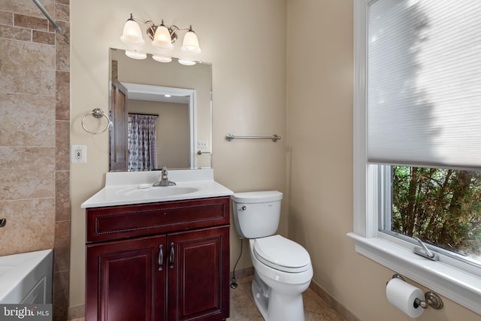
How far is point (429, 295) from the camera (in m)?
1.02
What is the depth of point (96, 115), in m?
1.52
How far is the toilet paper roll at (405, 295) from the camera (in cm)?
103.1
